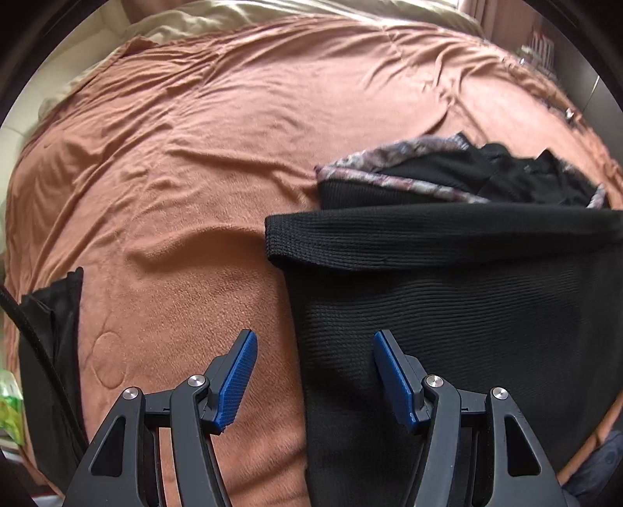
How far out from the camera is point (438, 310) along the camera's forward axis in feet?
0.41

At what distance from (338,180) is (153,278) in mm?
165

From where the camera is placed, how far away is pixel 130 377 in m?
0.14

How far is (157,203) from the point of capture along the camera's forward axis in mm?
197

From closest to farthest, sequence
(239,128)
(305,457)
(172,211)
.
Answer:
(305,457) → (172,211) → (239,128)

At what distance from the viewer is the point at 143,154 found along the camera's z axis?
0.800ft

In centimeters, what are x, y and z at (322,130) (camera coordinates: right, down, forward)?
(1.0, -14.6, 21.8)

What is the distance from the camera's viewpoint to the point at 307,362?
4.93 inches

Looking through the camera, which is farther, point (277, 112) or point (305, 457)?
point (277, 112)

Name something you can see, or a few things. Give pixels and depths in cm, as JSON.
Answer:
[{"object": "black knit garment", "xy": [447, 304], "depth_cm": 12.6}, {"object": "orange-brown blanket", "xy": [175, 175], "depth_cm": 21.2}]

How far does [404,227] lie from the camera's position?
133 millimetres

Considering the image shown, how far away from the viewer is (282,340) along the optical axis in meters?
0.14

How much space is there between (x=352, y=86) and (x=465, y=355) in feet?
1.12

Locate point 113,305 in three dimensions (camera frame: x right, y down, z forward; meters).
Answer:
(-0.182, 0.032, 0.160)

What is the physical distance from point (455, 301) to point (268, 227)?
12.0 centimetres

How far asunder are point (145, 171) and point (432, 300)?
0.33m

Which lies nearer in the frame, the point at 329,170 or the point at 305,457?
the point at 305,457

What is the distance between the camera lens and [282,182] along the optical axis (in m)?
0.19
